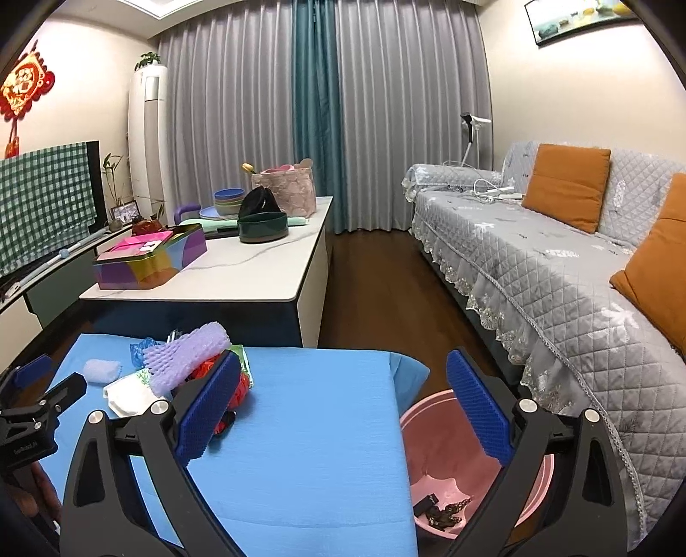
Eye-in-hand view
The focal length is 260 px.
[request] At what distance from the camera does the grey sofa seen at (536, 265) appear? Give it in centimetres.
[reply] 49 centimetres
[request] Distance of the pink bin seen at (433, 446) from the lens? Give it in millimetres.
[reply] 392 millimetres
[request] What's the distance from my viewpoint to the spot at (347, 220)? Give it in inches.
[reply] 86 inches
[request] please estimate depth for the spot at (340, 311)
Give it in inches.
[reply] 44 inches
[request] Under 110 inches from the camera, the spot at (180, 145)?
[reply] yes
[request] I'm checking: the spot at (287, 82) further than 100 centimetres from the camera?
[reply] yes
